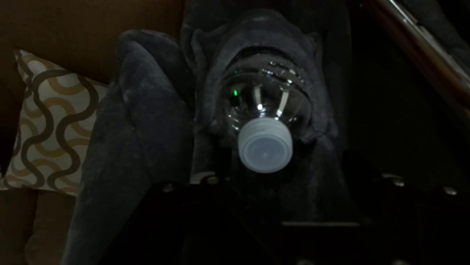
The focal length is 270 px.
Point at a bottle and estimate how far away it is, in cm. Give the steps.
Position in the image: (266, 108)
Edge pixels: (224, 124), (307, 98)
Apparent size = √((307 − 224)² + (124 − 98)²) = 87 px
Actual size ≈ 5.3 cm
Depth = focal length × actual size ÷ apparent size = 270 × 5.3 ÷ 87 = 16.4 cm
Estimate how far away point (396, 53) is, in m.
0.226
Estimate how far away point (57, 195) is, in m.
0.982
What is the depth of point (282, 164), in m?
0.138
